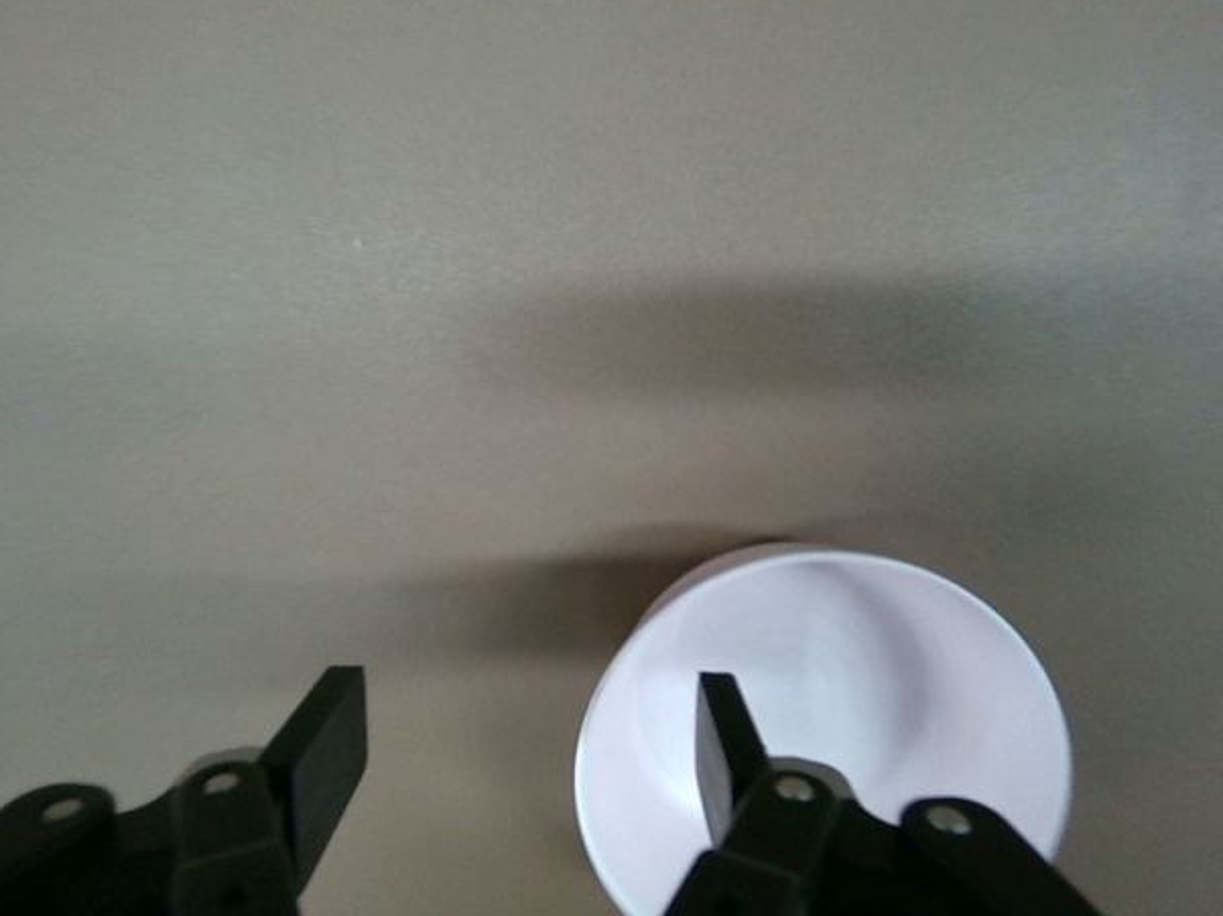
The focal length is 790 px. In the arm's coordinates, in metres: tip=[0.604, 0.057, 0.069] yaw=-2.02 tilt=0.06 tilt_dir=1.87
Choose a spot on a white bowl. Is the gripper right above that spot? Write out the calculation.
White bowl: at (878, 673)
Going straight down, the gripper lands at: (554, 620)
Gap right in the image ≈ 0.094 m
Gap up in the image ≈ -0.016 m
Image right, in the arm's axes = (cos(yaw), sin(yaw)) = (cos(-2.02), sin(-2.02)) = (-0.434, -0.901)
Image up, in the arm's axes = (-sin(yaw), cos(yaw)) = (0.901, -0.434)
Move = gap right * image right + gap up * image up = 0.094 * (-0.434, -0.901) + (-0.016) * (0.901, -0.434) = (-0.055, -0.078) m
Target = tip + move = (0.604, 0.057) + (-0.055, -0.078) = (0.549, -0.021) m
Distance to move = sqrt((-0.055)^2 + (-0.078)^2) = 0.095 m
Lined up (within 0.02 m)? 0.095 >= 0.02, so no
